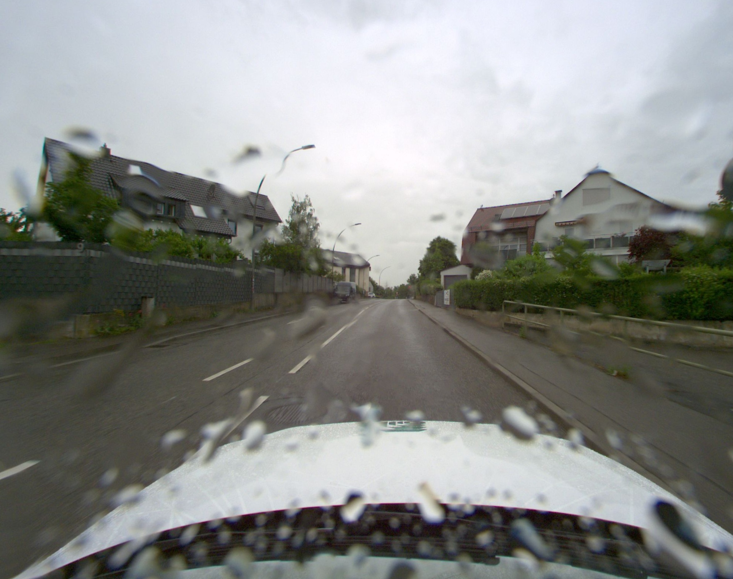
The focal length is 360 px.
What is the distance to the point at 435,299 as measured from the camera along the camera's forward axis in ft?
104

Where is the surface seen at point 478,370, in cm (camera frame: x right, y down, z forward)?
(210, 148, 657)

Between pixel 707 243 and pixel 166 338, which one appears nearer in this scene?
pixel 166 338

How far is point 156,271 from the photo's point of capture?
13837mm

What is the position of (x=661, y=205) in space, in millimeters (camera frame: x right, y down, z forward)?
(21742, -6105, 24809)

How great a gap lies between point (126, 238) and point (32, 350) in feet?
18.5

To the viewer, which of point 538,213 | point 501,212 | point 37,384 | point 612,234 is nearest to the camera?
point 37,384

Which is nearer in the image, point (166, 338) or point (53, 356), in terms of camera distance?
point (53, 356)

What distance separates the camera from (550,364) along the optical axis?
258 inches

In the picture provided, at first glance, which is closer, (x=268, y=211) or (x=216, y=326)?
(x=216, y=326)

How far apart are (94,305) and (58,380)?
17.0 feet

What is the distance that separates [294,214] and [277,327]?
41737mm

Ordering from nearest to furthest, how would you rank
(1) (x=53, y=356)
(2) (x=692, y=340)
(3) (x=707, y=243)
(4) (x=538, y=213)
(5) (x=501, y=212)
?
1. (1) (x=53, y=356)
2. (2) (x=692, y=340)
3. (3) (x=707, y=243)
4. (4) (x=538, y=213)
5. (5) (x=501, y=212)

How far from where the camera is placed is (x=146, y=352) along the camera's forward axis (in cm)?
962

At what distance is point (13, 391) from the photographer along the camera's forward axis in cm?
619

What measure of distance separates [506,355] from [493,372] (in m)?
1.31

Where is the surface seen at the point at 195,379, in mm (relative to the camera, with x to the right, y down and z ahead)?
(-2959, 1552, 6543)

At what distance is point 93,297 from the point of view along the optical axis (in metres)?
11.1

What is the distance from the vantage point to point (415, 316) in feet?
66.4

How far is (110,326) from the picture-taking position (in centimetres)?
1162

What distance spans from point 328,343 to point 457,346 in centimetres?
365

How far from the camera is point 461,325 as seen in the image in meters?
13.8

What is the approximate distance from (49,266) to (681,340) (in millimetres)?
18676
